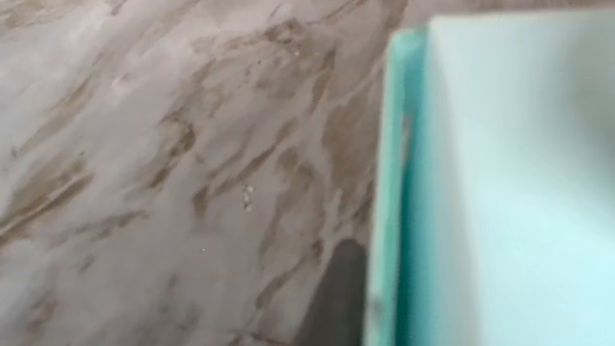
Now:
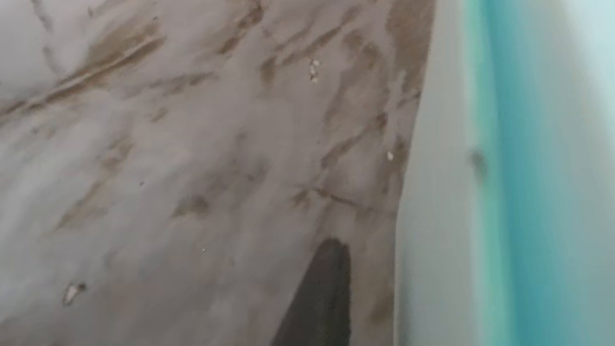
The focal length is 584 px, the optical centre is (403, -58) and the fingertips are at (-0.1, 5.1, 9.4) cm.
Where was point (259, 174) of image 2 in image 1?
[190, 322]
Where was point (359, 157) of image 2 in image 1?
[294, 292]
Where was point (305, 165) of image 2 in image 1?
[239, 307]
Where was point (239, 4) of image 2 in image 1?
[170, 130]
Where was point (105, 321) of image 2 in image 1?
out of view
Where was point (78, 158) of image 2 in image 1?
out of view
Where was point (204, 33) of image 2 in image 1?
[134, 165]
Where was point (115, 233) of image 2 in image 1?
out of view
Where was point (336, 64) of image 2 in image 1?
[271, 188]
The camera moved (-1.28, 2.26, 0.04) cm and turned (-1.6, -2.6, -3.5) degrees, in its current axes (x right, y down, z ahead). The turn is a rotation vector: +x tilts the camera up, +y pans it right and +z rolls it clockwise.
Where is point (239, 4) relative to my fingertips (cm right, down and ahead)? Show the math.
In image 1: (170, 130)
Lens distortion: small, but non-square pixels can throw off triangulation
Estimated depth ~ 15.8 cm
Right of the camera = (x - centre x) * depth / focal length = (239 - 403) * 15.8 / 584 = -4.4 cm
Down from the camera = (y - centre y) * depth / focal length = (4 - (-58)) * 15.8 / 584 = 1.7 cm
Offset = (right, down, depth) - fingertips = (-4.4, 1.7, 15.8) - (-0.1, 5.1, 9.4) = (-4.3, -3.4, 6.4) cm
Between the fingers? no
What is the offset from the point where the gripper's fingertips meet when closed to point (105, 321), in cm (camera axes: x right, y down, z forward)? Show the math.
In image 1: out of view, so can't triangulate
Estimated depth ~ 11.4 cm
Right of the camera ~ -5.8 cm
Down from the camera ~ 6.9 cm
Offset = (right, down, depth) - fingertips = (-5.8, 6.9, 11.4) - (-0.1, 5.1, 9.4) = (-5.7, 1.8, 2.0) cm
Between the fingers? no
